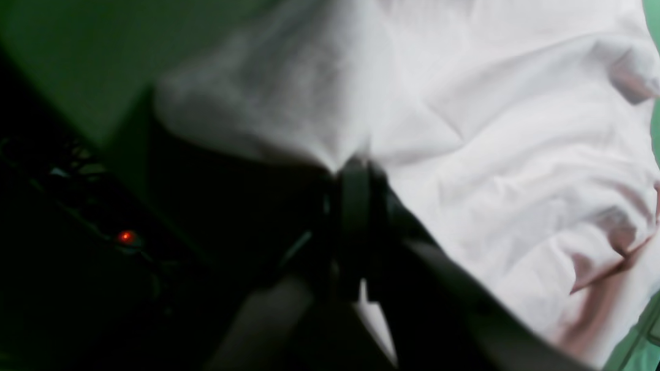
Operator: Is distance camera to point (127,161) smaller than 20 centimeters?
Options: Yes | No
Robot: Yes
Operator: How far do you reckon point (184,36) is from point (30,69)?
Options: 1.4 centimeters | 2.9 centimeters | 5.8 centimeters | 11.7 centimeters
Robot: 5.8 centimeters
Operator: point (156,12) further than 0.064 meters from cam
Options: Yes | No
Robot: Yes
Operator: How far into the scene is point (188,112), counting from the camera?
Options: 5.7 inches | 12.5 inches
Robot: 5.7 inches
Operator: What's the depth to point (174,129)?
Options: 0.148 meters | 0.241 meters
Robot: 0.148 meters
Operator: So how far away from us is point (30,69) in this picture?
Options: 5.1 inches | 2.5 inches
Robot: 5.1 inches
